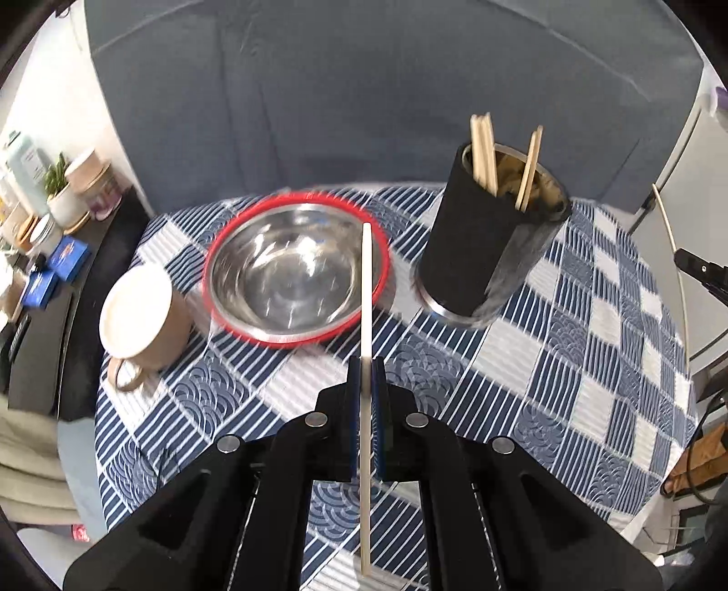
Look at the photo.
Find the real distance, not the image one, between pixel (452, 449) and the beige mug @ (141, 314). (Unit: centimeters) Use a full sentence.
The straight-line distance between pixel (452, 449) and the beige mug @ (141, 314) is 26.7 cm.

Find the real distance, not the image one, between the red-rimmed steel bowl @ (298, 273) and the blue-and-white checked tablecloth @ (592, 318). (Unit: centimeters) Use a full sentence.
The straight-line distance between the red-rimmed steel bowl @ (298, 273) and the blue-and-white checked tablecloth @ (592, 318) is 40.9 cm.

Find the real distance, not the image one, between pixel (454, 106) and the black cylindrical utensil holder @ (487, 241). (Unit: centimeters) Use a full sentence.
The straight-line distance between pixel (454, 106) and the black cylindrical utensil holder @ (487, 241) is 23.7 cm.

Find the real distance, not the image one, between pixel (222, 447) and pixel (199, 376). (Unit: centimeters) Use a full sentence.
The straight-line distance between pixel (222, 447) and pixel (199, 376) is 22.1 cm.

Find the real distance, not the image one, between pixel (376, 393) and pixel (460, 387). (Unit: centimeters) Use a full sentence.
The straight-line distance between pixel (376, 393) and pixel (460, 387) is 19.7 cm.

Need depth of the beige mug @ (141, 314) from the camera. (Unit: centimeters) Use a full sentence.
From the viewpoint of this photo, the beige mug @ (141, 314) is 19.9 cm away.

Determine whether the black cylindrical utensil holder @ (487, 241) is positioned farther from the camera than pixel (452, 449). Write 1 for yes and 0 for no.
1

